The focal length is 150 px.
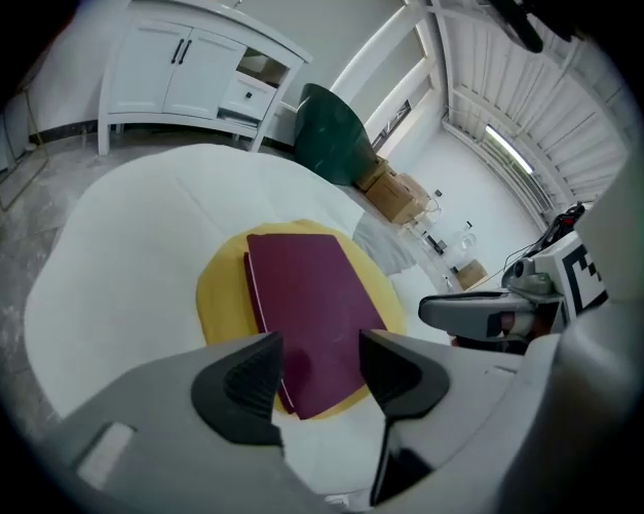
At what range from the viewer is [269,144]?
124.9 centimetres

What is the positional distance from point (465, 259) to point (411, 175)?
2.455 metres

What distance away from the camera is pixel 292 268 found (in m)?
0.188

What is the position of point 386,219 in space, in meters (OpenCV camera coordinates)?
(0.816, -0.483, 1.853)

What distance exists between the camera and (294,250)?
8.18 inches

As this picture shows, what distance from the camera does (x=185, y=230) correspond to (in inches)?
7.22

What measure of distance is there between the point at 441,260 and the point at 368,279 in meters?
3.425

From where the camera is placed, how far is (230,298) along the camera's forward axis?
0.523 ft

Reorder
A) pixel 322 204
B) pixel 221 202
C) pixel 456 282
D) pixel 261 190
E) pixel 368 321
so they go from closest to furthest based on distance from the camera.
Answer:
pixel 368 321, pixel 221 202, pixel 261 190, pixel 322 204, pixel 456 282

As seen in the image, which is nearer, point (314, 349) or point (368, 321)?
point (314, 349)

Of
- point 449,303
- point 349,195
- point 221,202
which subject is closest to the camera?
point 449,303

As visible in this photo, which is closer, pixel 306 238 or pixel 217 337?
pixel 217 337

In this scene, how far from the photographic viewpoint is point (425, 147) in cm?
286.6

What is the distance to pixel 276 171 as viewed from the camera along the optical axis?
1.411 ft

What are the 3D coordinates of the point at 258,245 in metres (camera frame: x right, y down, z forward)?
(-0.079, -0.014, 0.185)

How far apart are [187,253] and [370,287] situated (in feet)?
1.012

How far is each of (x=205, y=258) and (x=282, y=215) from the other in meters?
0.200

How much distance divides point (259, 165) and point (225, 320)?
425 mm

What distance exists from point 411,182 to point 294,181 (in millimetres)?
2182

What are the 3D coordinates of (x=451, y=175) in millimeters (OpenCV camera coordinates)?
(3009, -1911, 2772)

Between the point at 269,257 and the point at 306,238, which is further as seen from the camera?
the point at 306,238

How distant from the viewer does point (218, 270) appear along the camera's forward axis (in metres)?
0.174

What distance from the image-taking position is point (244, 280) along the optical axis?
184mm
